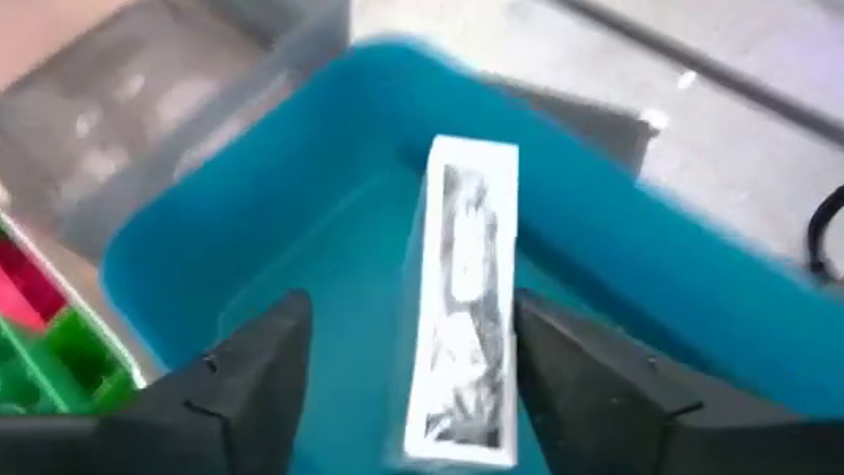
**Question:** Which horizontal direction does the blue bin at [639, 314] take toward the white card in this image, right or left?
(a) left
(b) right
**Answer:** a

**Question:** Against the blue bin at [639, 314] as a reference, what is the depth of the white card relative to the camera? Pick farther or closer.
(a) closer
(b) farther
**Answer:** a

